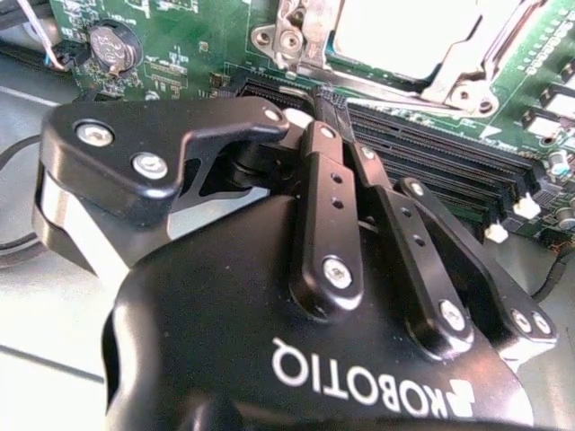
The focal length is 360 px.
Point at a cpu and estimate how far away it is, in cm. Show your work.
Location: (409, 37)
Opposite edges: (333, 39), (460, 39)
Apparent span = 460 − 333 = 127 px
Real span ≈ 4.3 cm
Distance = focal length × real span / apparent span = 360 × 4.3 / 127 = 12.2 cm
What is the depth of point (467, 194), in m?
0.177
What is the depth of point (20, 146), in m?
0.166
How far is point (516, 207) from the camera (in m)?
0.157
